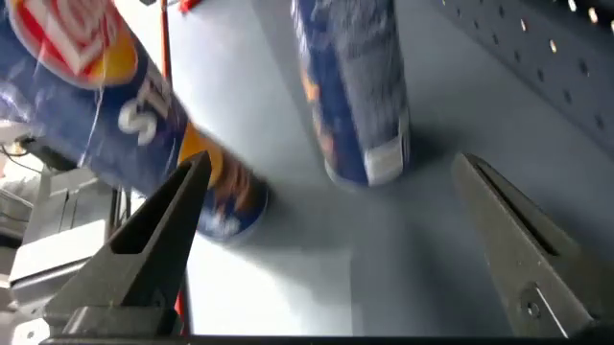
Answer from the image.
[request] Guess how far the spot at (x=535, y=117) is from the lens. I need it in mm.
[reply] Looks like 223mm.
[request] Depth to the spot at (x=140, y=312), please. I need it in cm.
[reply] 6.5cm or so.
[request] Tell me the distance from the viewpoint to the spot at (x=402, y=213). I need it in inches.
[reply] The depth is 8.4in.
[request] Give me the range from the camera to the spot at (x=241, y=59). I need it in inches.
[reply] 13.8in or so.
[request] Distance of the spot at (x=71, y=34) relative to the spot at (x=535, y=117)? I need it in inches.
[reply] About 10.7in apart.
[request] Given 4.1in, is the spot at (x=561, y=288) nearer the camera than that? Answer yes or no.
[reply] yes
